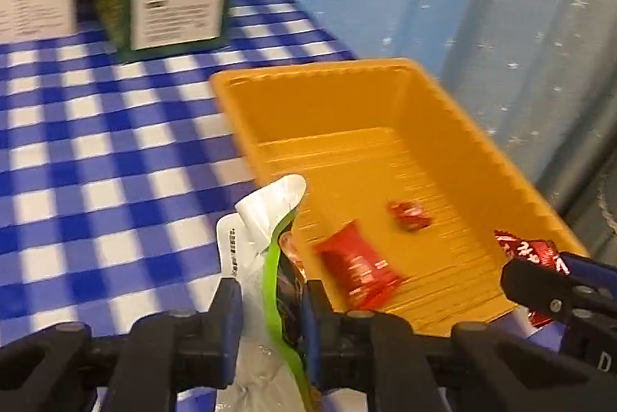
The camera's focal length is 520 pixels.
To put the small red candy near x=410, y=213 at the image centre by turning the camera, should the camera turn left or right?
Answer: right
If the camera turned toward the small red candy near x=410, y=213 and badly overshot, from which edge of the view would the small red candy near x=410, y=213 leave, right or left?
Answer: left
